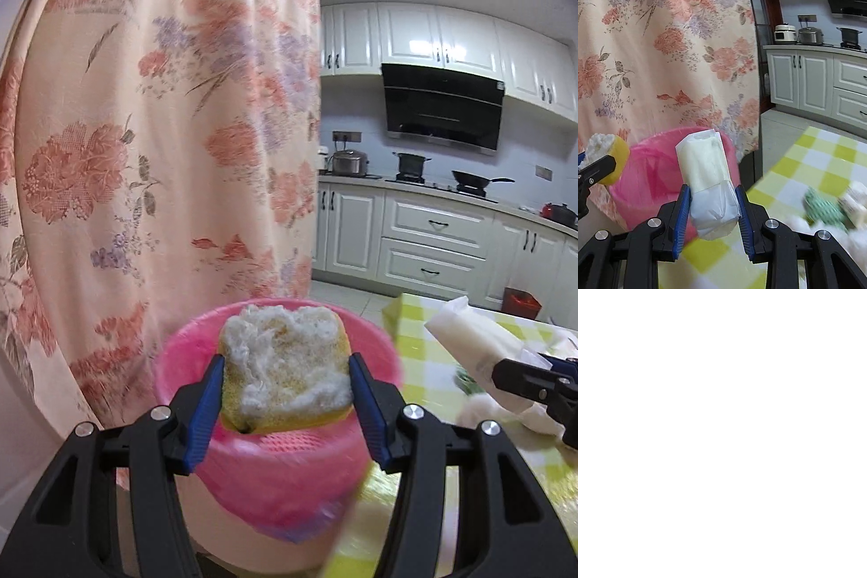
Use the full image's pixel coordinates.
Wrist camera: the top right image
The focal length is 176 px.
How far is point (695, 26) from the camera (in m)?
0.41
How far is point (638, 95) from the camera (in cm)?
40.7
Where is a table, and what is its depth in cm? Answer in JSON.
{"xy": [817, 164], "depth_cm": 31.6}
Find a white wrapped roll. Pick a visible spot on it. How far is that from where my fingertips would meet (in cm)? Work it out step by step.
Where the fingertips would meet: at (711, 195), depth ~ 12.9 cm
White wrapped roll: at (709, 181), depth ~ 11.6 cm
Ahead = object depth - fingertip depth = 11.6 - 12.9 = -1.3 cm
Right of the fingertips ~ -0.2 cm
Down from the fingertips ~ -1.4 cm
Distance = sqrt(ahead**2 + right**2 + down**2) = sqrt((-1.3)**2 + (-0.2)**2 + (-1.4)**2) = 1.9 cm
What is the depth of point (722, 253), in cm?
21.5
